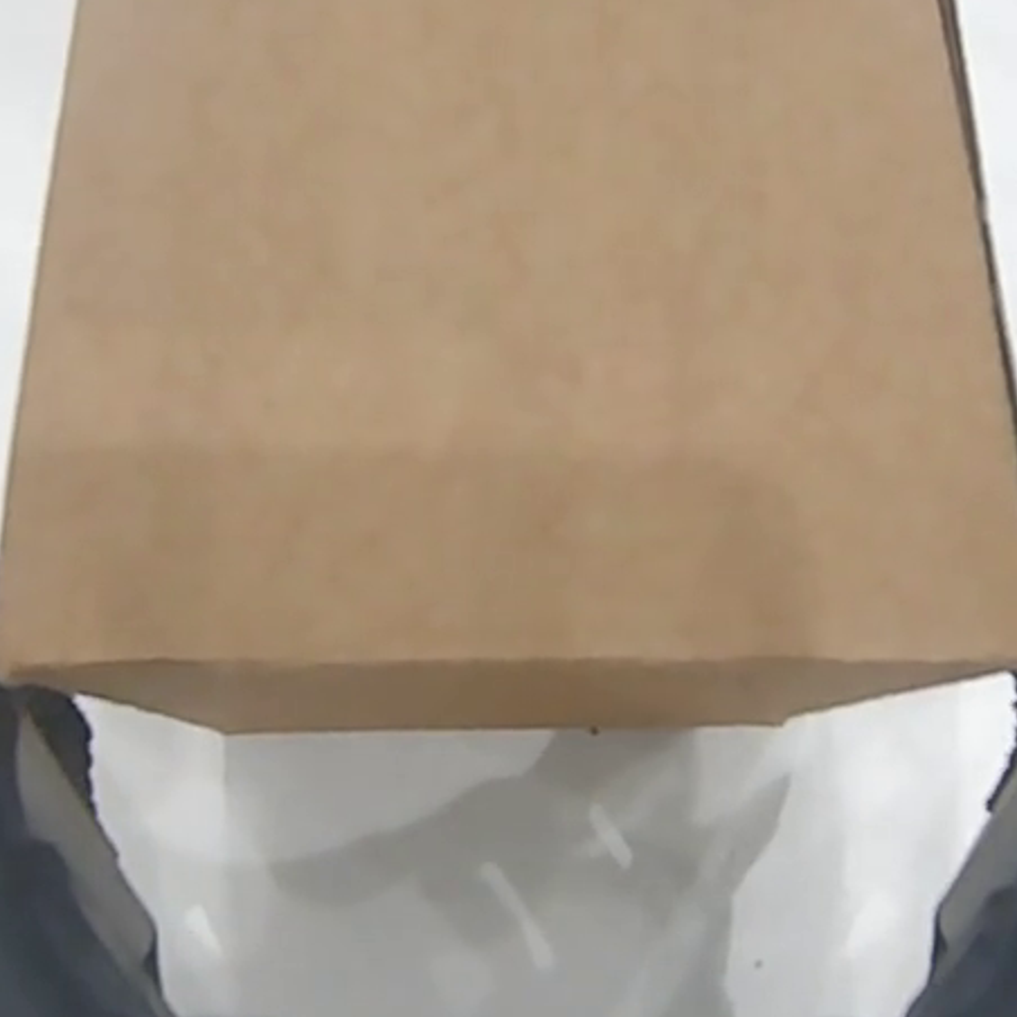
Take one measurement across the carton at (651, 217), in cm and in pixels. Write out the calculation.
Real size ~ 8.0 cm
Opposite edges: (42, 222), (985, 215)
Size in the image = sqrt((985 - 42)**2 + (222 - 215)**2) = 943 px
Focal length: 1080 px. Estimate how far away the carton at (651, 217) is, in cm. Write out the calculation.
Distance from the camera = focal length * real size / size in the image = 1080 * 8.0 / 943 = 9.2 cm
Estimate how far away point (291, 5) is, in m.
0.10
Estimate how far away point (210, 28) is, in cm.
9.5
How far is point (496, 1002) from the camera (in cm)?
14.3
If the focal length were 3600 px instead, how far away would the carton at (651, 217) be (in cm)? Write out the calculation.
Distance from the camera = focal length * real size / size in the image = 3600 * 8.0 / 943 = 30.5 cm
